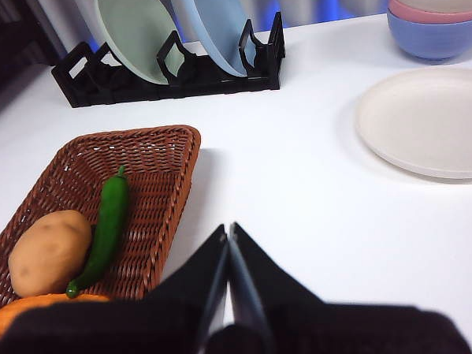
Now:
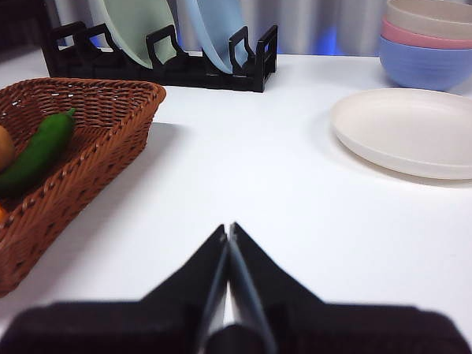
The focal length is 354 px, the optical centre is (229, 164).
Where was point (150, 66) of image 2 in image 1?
[166, 82]
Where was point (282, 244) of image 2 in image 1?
[339, 274]
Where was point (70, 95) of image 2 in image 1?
[111, 147]
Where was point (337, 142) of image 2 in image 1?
[364, 143]
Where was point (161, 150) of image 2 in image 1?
[206, 184]
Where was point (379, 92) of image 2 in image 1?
[396, 78]
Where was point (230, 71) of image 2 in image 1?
[244, 75]
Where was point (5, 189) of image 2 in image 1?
[100, 270]
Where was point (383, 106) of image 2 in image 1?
[401, 91]
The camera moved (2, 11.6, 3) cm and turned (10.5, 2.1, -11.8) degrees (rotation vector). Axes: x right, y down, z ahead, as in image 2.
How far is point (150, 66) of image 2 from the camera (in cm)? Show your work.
Match in image 1: (166, 82)
Lens distortion: small
Corrected for the turn = (166, 82) rotated by (-10.5, -2.1, 11.8) degrees = (166, 135)
Parallax in y = 135 − 66 = 69 px
Pixels from centre = 135 − 164 = -29 px
Depth = (focal length × move down − pixels from centre × move ahead) / parallax = (354 × 11.6 − (-29) × 3) / 69 = (4106.4 − (-87)) / 69 = 4193.4 / 69 = 60.8 cm
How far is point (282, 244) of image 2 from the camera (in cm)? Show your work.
Match in image 1: (339, 274)
Lens distortion: small
Corrected for the turn = (339, 274) rotated by (-10.5, -2.1, 11.8) degrees = (300, 370)
Parallax in y = 370 − 244 = 126 px
Pixels from centre = 370 − 164 = 206 px
Depth = (focal length × move down − pixels from centre × move ahead) / parallax = (354 × 11.6 − 206 × 3) / 126 = (4106.4 − 618) / 126 = 3488.4 / 126 = 27.7 cm
